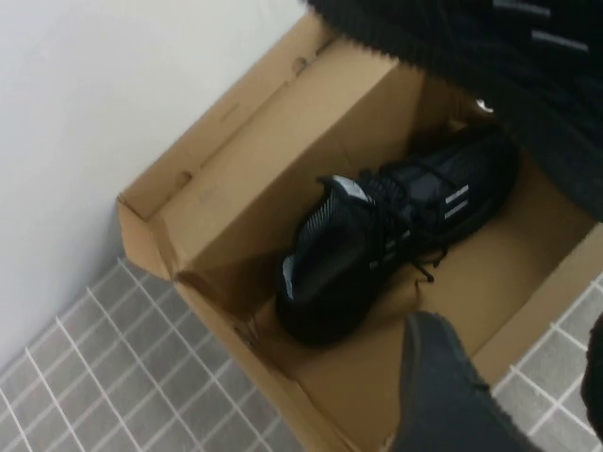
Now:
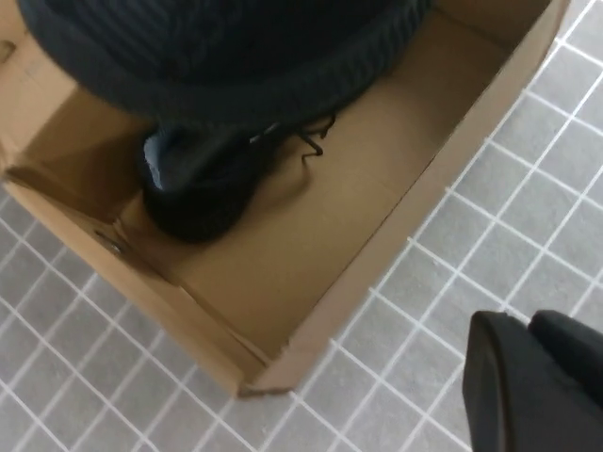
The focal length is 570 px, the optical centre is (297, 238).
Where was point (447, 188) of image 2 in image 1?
[551, 324]
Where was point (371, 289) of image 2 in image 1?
hidden
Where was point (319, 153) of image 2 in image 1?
[431, 279]
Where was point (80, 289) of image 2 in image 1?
[213, 374]
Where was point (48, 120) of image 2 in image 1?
[214, 235]
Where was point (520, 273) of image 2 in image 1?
out of view
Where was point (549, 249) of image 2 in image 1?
out of view
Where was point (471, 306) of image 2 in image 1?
[570, 440]
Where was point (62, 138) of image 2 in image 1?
[221, 250]
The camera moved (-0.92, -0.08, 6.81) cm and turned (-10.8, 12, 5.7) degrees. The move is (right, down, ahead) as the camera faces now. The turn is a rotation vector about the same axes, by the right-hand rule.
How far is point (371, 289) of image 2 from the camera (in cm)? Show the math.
Same point in image 1: hidden, so can't triangulate
Depth by eye ≈ 43.2 cm
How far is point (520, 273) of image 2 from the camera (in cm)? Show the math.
Same point in image 1: out of view, so can't triangulate
Depth by eye ≈ 41.2 cm
